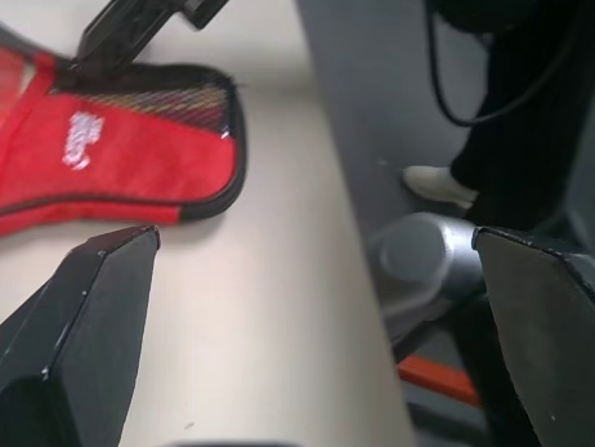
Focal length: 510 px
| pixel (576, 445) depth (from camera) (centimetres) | 7.4 |
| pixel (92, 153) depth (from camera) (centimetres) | 22.5 |
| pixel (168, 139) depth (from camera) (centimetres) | 24.2 |
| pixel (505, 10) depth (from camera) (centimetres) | 29.2 |
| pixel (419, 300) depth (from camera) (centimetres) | 39.6 |
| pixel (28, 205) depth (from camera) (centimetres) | 20.3 |
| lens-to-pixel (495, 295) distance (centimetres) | 9.9 |
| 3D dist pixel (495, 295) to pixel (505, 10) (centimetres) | 25.1 |
